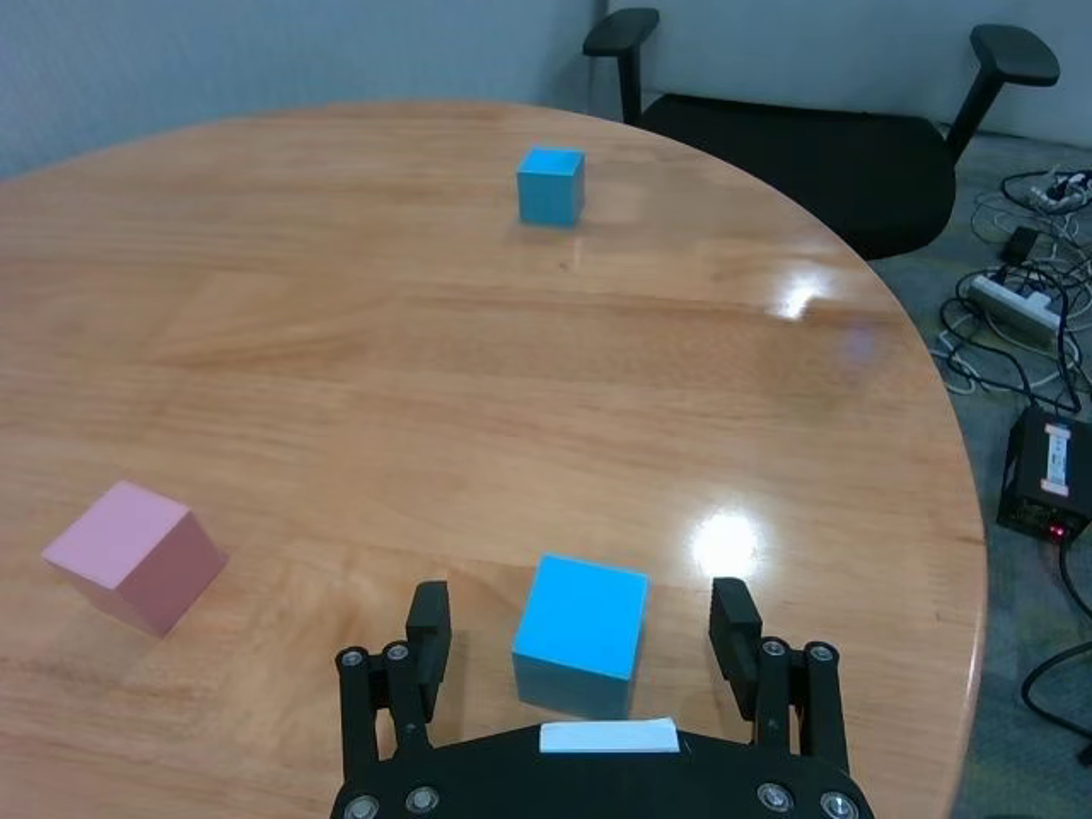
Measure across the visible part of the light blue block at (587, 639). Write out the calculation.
True size ≈ 3.0 cm
Edge pixels: (518, 627), (639, 649)
Size in the image = sqrt((639 - 518)^2 + (649 - 627)^2) = 123 px
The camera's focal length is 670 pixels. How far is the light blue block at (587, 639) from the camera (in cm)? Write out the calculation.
Distance from the camera = focal length * true size / size in the image = 670 * 3.0 / 123 = 16.3 cm
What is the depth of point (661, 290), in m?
0.317
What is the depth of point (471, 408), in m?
0.268
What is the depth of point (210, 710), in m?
0.188
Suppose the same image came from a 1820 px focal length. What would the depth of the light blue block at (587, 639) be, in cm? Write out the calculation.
Distance from the camera = focal length * true size / size in the image = 1820 * 3.0 / 123 = 44.4 cm
